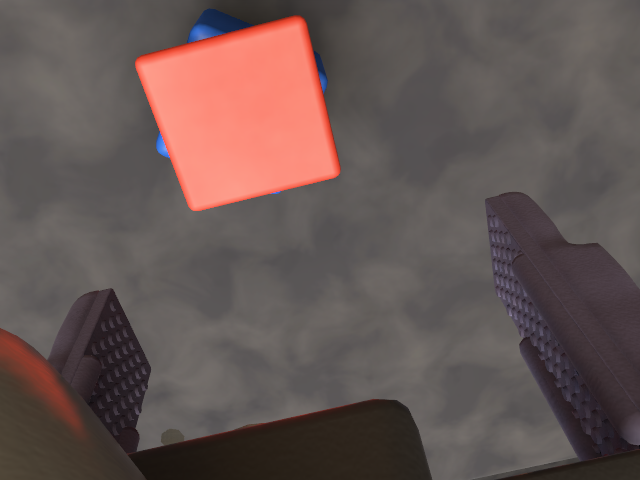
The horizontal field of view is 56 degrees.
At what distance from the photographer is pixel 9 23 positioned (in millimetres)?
280

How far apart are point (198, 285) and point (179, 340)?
42mm

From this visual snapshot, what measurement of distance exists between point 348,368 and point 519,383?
118 millimetres

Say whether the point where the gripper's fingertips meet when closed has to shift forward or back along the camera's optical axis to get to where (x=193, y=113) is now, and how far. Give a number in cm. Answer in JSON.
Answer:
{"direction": "forward", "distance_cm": 9.0}

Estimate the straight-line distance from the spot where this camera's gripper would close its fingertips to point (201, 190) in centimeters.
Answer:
12.1

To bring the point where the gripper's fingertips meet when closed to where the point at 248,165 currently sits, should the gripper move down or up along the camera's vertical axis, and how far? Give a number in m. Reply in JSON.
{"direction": "up", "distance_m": 0.044}

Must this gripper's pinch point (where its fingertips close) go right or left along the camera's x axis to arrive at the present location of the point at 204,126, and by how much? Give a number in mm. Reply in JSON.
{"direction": "left", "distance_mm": 45}

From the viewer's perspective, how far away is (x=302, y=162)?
26.1 centimetres

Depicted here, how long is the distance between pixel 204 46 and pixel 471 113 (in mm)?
147

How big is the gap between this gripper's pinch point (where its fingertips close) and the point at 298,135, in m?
0.112

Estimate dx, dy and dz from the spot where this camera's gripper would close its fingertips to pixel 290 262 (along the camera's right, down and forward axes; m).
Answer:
(-0.014, 0.001, 0.194)

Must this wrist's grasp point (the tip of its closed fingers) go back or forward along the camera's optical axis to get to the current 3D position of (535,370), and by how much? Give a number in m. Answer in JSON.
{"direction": "back", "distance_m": 0.030}

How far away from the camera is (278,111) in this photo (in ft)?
0.818

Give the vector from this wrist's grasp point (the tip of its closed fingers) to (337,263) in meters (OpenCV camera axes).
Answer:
(0.013, 0.001, 0.196)

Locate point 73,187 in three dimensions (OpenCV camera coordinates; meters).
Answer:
(-0.130, -0.028, 0.321)

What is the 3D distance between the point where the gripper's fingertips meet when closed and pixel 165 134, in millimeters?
125

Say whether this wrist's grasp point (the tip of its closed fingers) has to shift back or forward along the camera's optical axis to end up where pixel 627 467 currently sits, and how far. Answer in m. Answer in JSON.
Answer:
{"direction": "back", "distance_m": 0.091}

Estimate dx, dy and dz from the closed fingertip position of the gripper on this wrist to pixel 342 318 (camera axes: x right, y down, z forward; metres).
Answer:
(0.017, 0.036, 0.215)

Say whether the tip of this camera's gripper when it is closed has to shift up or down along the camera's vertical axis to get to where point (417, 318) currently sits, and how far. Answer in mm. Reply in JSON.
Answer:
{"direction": "down", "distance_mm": 36}

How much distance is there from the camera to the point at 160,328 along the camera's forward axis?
1.207 feet
